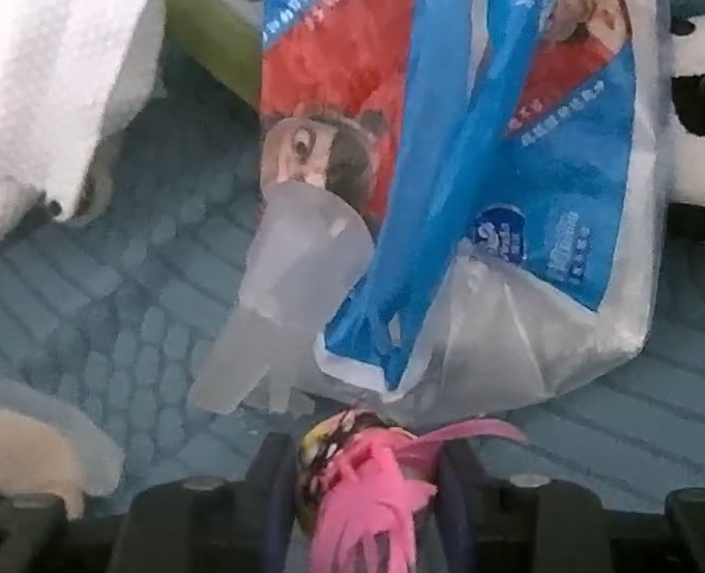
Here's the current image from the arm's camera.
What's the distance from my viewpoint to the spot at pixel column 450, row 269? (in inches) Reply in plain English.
From the viewpoint of this photo, the spot at pixel column 450, row 269 is 7.0 inches away.

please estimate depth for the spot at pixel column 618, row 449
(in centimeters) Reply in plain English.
The spot at pixel column 618, row 449 is at a depth of 18.3 centimeters.

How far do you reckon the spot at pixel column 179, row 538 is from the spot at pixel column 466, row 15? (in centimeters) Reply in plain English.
The Euclidean distance from the spot at pixel column 179, row 538 to the spot at pixel column 466, row 15 measures 11.6 centimeters.

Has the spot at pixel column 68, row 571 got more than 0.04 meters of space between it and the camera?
yes

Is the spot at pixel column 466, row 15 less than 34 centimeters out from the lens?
yes

